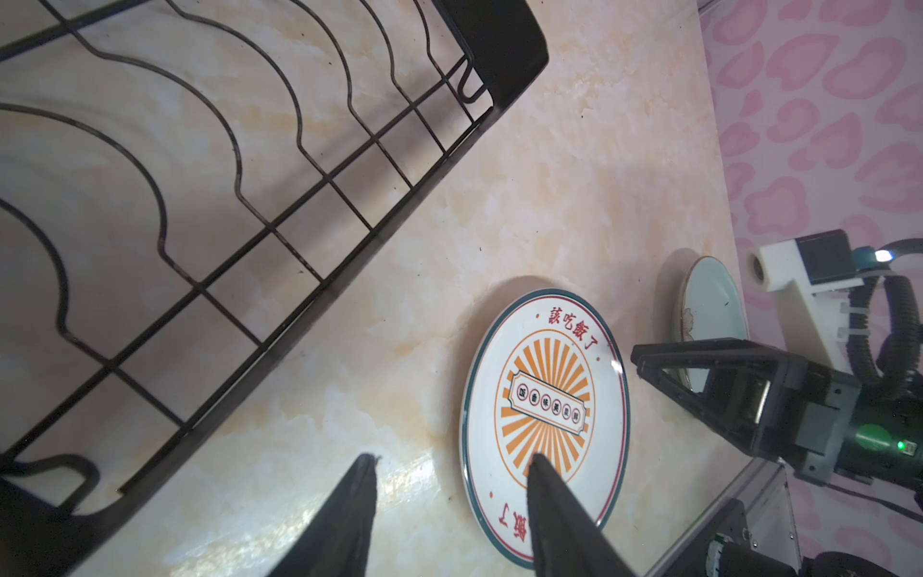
Question: In the image, to move the white plate @ (546, 393) to the dish rack @ (488, 85), is the direction down or up?
Answer: up

Question: Would advancing the gripper 30 centimeters along its pointing direction leave the fingertips short of the point level with the white plate @ (546, 393)? Answer yes or no.
Answer: no

Question: How should the gripper move laterally to line up with the white plate @ (546, 393): to the right or to the left?
Answer: right

Question: Based on the image, should the gripper go right or left to steer clear of the dish rack @ (488, 85)?
Answer: left

